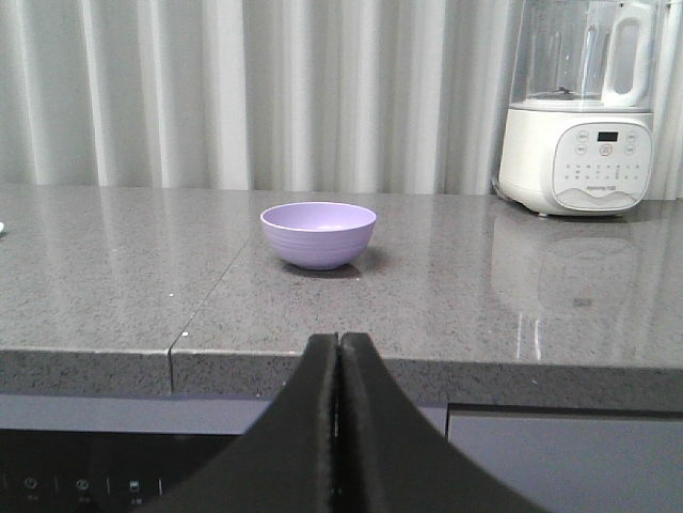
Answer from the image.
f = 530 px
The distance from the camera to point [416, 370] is 416 millimetres.
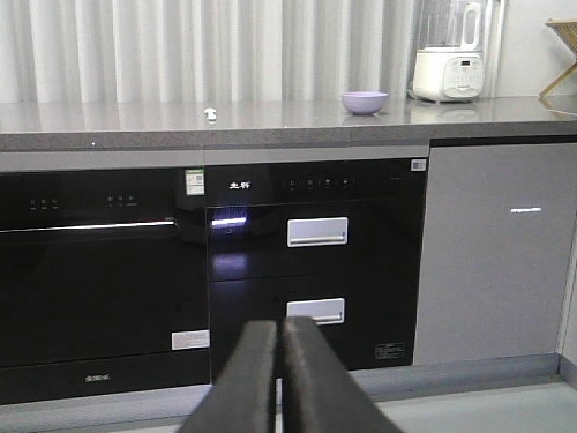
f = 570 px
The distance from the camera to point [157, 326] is 1486 millimetres.
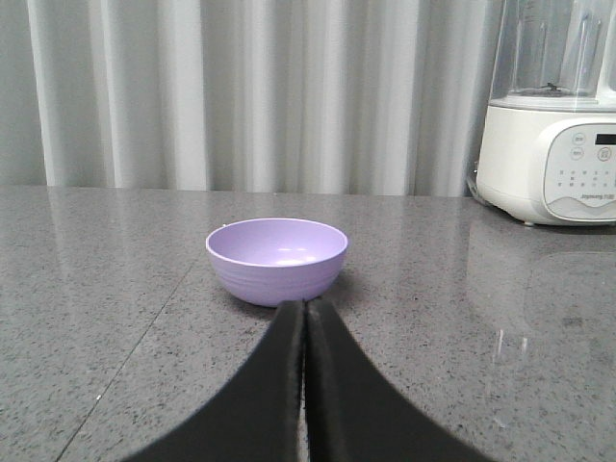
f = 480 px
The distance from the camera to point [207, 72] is 818 millimetres.
